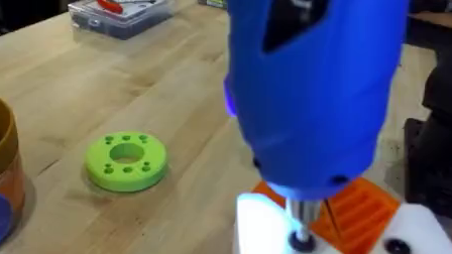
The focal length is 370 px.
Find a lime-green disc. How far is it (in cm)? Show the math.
Pixel: (127, 154)
Endpoints: (86, 162), (166, 162)
Apparent size = 166 - 86 = 80 px
True size ~ 8.4 cm
Distance = focal length * true size / apparent size = 370 * 8.4 / 80 = 38.9 cm
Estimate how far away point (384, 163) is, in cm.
47.8
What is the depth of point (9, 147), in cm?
28.8
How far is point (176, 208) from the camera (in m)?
0.377
